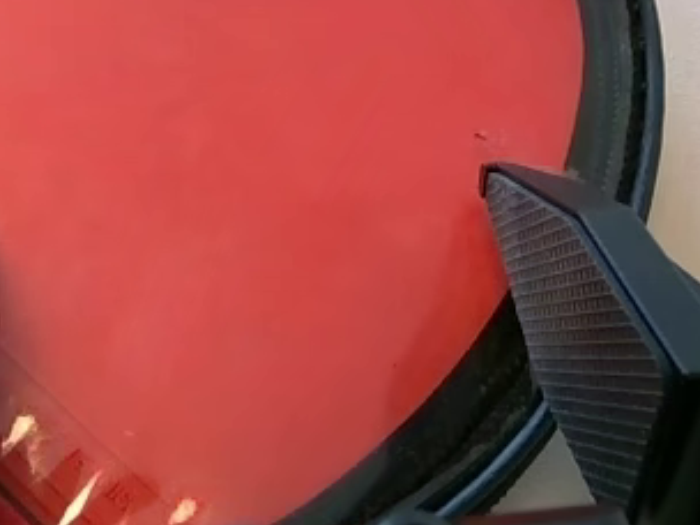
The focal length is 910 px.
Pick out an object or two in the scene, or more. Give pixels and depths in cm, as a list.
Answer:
- ping-pong paddle [180, 51]: 13.0 cm

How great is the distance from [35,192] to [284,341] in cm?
3.9

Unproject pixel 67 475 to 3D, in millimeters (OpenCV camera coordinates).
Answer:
(-34, 26, 110)

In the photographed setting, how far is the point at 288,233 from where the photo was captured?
124 mm

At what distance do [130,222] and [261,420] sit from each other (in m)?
0.031

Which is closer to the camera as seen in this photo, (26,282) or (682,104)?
(26,282)

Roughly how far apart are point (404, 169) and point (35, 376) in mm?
58

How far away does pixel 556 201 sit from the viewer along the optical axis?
0.356ft

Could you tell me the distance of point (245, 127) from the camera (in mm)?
128

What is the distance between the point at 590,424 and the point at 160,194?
6.1 cm

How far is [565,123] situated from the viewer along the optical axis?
0.137 m

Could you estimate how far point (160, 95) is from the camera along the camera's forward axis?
0.127 meters

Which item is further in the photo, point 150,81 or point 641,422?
point 150,81

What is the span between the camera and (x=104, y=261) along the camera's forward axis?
11.8 cm

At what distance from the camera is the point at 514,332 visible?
12.6cm

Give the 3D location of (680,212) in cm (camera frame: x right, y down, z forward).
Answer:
(5.6, -0.9, 16.2)

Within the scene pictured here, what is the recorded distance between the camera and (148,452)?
0.370ft
